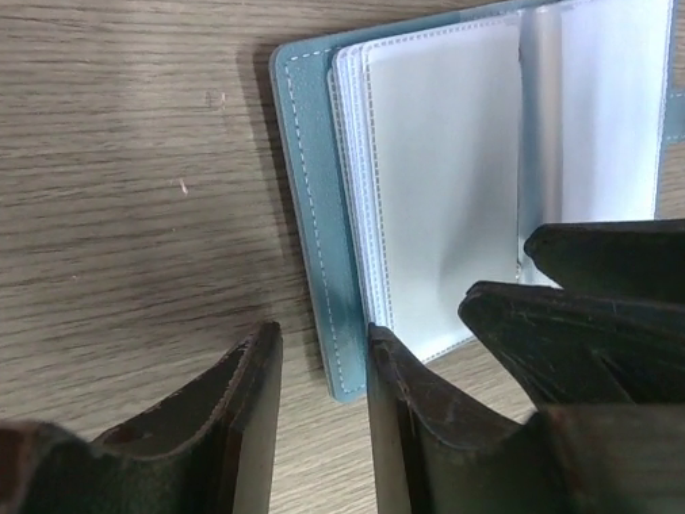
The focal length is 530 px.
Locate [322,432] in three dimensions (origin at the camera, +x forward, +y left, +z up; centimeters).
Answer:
(17.3, 0.6, -5.8)

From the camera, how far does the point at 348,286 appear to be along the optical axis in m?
0.15

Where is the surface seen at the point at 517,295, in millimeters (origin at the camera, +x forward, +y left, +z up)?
(138, -45, -10)

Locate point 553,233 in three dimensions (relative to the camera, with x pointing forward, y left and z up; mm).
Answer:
(172, -68, 7)

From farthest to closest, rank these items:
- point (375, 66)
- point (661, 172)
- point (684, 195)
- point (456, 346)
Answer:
point (684, 195)
point (661, 172)
point (456, 346)
point (375, 66)

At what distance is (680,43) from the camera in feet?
0.68

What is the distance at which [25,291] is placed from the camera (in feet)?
0.39

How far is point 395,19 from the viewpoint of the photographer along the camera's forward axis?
0.473 ft

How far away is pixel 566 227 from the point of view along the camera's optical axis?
0.17m

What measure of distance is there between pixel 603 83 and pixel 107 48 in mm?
150

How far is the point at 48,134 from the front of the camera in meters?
0.11

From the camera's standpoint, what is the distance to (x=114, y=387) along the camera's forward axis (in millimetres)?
134

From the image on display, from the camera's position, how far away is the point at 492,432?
0.07 m

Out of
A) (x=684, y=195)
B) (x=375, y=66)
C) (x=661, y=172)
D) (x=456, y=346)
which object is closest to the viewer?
(x=375, y=66)

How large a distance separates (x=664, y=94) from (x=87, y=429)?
0.721 ft

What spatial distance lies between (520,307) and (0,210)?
12.3 cm

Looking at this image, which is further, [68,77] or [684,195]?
[684,195]

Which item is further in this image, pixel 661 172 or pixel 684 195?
pixel 684 195

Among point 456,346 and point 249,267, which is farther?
point 456,346

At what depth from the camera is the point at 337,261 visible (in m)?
0.14

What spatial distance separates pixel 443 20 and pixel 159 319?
110mm

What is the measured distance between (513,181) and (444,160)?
3.0 centimetres

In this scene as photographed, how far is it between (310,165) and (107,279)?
56 mm
